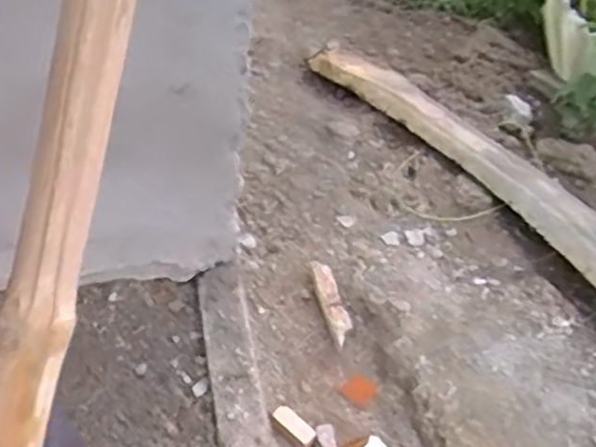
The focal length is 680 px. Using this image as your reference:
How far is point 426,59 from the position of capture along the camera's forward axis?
2.619 m

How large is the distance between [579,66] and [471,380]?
1.173 metres

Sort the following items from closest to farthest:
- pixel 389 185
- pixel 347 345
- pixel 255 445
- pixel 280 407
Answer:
pixel 255 445 < pixel 280 407 < pixel 347 345 < pixel 389 185

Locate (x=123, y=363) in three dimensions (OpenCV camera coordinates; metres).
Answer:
(-0.361, 0.289, 1.425)

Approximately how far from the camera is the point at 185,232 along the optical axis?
4.790 ft

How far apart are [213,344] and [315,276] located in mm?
321

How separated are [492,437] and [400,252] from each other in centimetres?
52.6

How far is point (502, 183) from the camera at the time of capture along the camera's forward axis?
5.843ft

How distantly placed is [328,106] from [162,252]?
0.999 meters

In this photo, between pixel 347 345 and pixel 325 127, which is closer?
pixel 347 345

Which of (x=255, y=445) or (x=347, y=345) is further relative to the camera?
(x=347, y=345)

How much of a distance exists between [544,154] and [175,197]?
126.0 cm

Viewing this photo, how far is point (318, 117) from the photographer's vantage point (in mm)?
2209

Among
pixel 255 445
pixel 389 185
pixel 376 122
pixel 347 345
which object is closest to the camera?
pixel 255 445

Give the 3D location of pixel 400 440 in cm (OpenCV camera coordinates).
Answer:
(20.8, 43.9, 139.4)

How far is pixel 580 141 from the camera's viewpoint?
2.051 metres

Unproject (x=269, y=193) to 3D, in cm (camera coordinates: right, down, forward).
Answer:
(-8.1, -8.5, 191.3)

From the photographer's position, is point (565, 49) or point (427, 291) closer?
point (427, 291)

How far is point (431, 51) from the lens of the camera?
2.649 meters

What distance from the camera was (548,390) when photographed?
1381mm

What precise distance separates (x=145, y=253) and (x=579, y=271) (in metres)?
0.991

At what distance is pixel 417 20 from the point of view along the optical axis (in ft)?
8.707

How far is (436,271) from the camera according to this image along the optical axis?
1685mm
